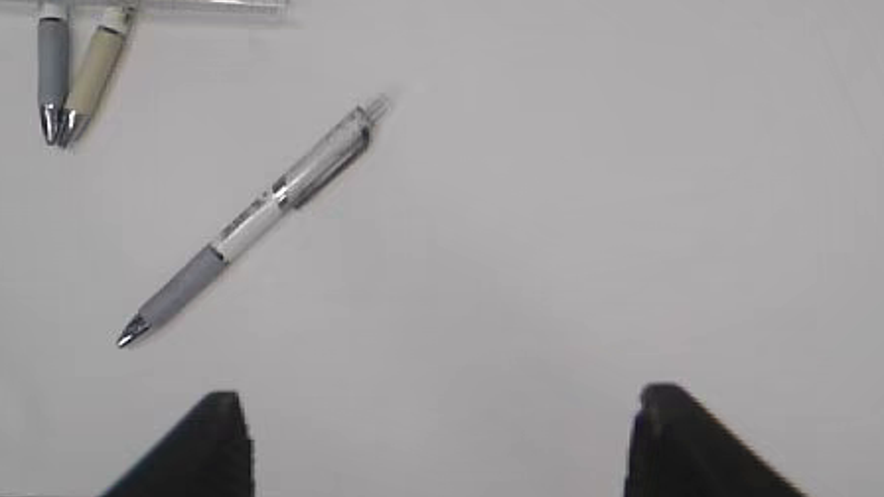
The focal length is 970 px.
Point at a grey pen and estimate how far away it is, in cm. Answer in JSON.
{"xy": [348, 141], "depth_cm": 39.9}
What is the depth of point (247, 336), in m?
0.398
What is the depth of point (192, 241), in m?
0.408
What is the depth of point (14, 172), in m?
0.421
